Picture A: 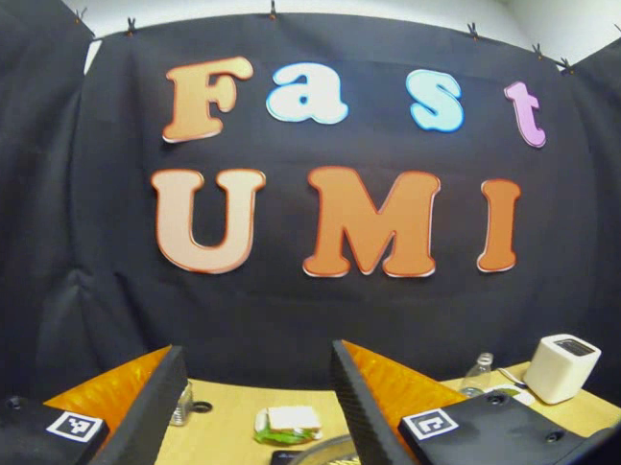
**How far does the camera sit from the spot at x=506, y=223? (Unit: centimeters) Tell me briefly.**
Roughly 78.1 cm.

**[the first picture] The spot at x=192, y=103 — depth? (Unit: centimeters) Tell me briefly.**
Approximately 76.3 cm.

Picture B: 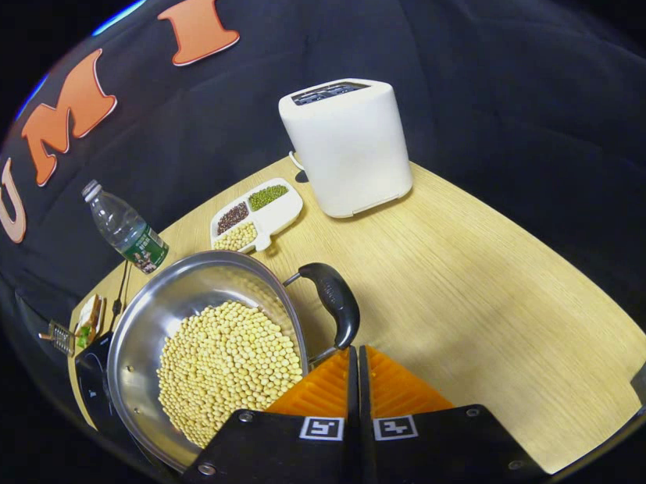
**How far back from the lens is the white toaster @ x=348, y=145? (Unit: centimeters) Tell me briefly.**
Looks like 21.0 cm.

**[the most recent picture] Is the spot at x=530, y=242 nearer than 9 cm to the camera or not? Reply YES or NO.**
NO

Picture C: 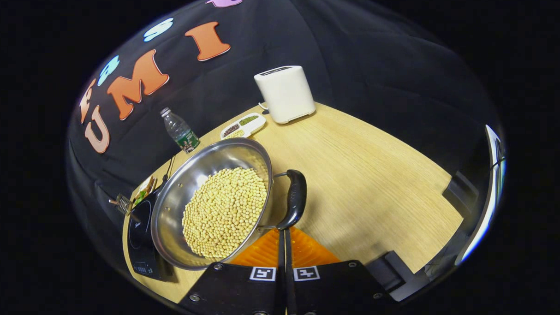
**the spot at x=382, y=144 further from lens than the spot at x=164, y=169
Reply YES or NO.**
NO

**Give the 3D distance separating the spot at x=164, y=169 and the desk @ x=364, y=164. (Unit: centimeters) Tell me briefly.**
Roughly 69.9 cm in a straight line.

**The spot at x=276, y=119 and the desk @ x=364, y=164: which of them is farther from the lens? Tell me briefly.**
The spot at x=276, y=119 sits farther back.

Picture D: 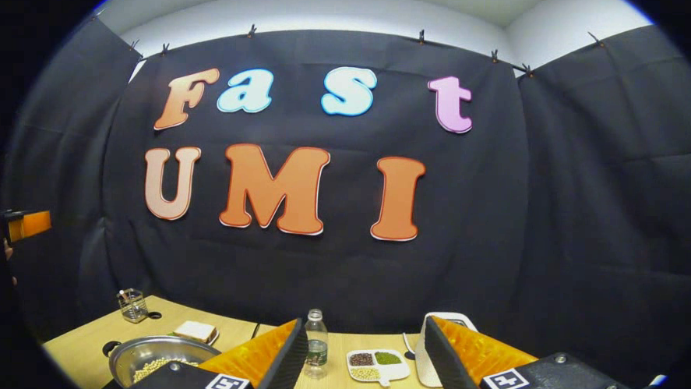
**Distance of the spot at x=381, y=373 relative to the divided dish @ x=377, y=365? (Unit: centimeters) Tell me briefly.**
The distance is about 3.4 cm.

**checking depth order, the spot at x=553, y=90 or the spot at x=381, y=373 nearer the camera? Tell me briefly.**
That would be the spot at x=381, y=373.

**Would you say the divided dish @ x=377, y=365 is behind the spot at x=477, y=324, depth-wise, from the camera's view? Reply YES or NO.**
NO

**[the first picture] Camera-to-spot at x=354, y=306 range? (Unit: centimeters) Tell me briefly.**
78.3 cm.

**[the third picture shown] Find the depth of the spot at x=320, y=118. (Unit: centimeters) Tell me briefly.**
It's about 33.8 cm away.

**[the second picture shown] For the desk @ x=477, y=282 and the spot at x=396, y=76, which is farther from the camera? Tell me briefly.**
The spot at x=396, y=76 sits farther back.

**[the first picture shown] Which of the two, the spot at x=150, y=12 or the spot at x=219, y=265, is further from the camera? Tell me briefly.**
My answer is the spot at x=150, y=12.

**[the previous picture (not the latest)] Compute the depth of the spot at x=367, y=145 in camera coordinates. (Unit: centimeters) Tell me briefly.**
Approximately 22.4 cm.

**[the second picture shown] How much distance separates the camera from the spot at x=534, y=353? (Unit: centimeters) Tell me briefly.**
Roughly 11.1 cm.

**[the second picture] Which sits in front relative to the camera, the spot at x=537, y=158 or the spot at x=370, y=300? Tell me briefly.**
The spot at x=370, y=300 is nearer.

